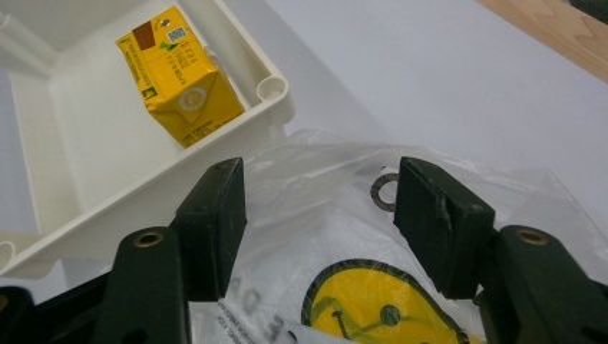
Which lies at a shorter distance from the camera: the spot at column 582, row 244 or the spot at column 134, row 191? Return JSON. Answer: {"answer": "spot at column 582, row 244"}
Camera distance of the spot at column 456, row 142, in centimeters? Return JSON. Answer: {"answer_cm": 22.5}
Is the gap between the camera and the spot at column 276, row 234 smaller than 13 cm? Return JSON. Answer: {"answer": false}
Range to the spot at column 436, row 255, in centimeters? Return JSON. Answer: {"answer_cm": 8.1}
